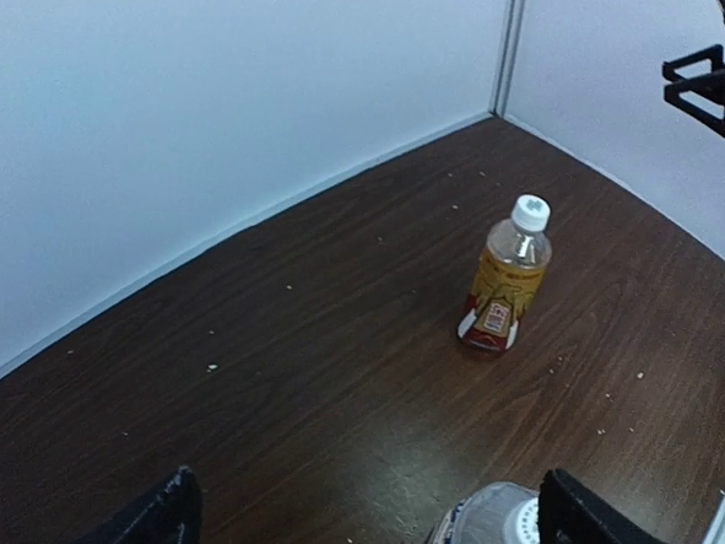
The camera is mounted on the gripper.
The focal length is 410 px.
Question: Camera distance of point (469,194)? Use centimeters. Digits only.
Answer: 63.6

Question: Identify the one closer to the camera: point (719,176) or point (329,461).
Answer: point (329,461)

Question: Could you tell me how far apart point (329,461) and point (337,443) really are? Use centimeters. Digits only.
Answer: 2.0

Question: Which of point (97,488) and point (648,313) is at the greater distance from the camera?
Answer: point (648,313)

